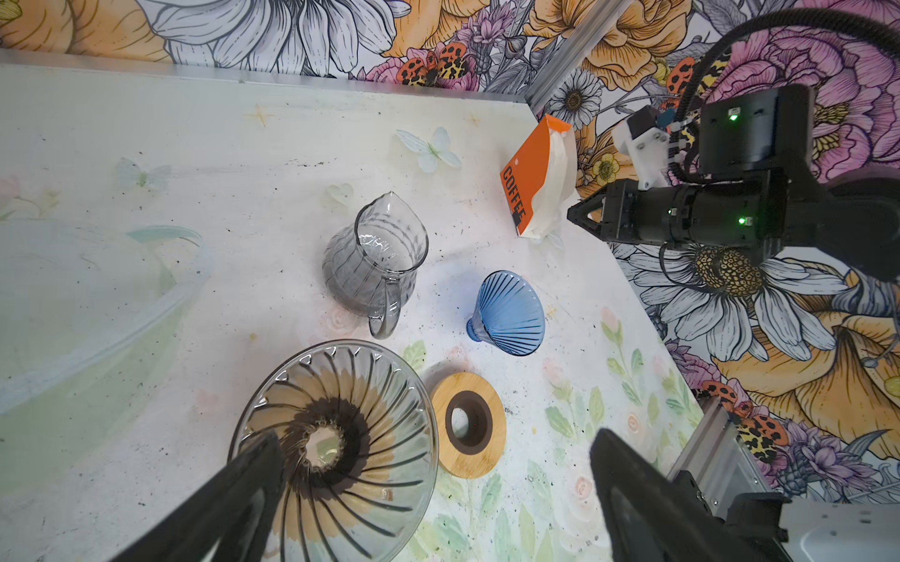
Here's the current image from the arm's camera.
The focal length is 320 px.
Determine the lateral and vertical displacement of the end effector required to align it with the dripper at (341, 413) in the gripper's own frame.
left: 0.068 m, down: 0.099 m

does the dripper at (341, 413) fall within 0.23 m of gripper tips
yes

